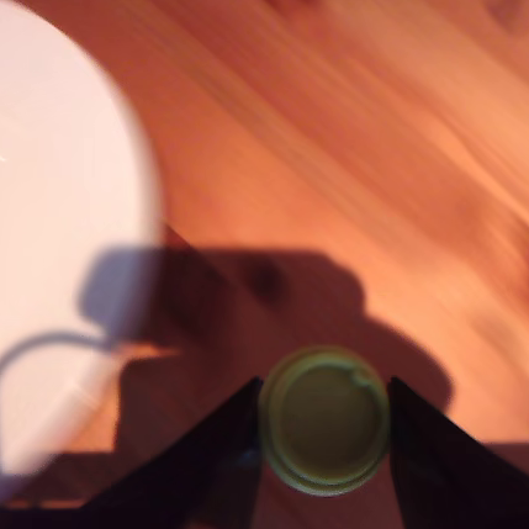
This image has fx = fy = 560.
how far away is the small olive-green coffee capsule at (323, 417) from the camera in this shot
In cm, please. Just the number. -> 11.5
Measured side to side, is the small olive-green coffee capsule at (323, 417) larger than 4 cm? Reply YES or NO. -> NO
